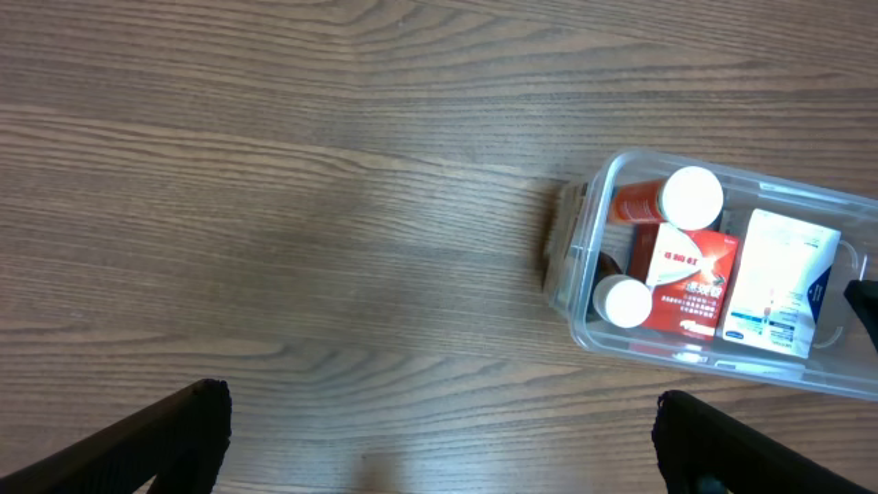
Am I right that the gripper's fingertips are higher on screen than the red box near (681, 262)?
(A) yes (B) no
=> (B) no
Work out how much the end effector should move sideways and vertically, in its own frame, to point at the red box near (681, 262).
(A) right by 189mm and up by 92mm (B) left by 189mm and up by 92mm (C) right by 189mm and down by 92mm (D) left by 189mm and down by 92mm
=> (C) right by 189mm and down by 92mm
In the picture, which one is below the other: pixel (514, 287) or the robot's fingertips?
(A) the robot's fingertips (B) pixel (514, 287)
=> (A) the robot's fingertips
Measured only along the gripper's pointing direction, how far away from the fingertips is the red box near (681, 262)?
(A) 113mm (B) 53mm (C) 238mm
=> (C) 238mm
